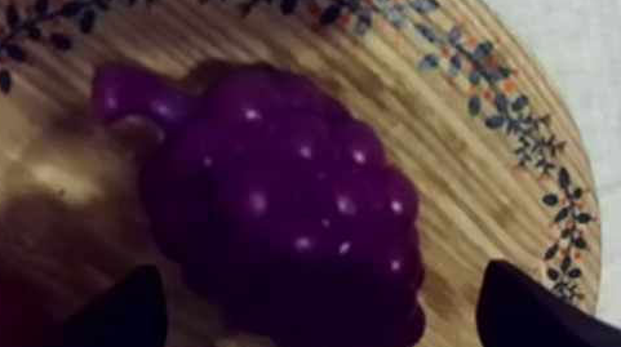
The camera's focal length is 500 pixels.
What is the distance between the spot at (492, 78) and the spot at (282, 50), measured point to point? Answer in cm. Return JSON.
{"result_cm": 7.7}
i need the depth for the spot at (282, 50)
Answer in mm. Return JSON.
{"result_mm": 161}
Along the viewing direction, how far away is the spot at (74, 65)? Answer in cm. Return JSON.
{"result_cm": 14.8}
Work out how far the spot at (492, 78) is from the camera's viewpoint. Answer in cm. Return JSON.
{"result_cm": 17.3}
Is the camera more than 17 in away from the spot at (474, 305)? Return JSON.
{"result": false}
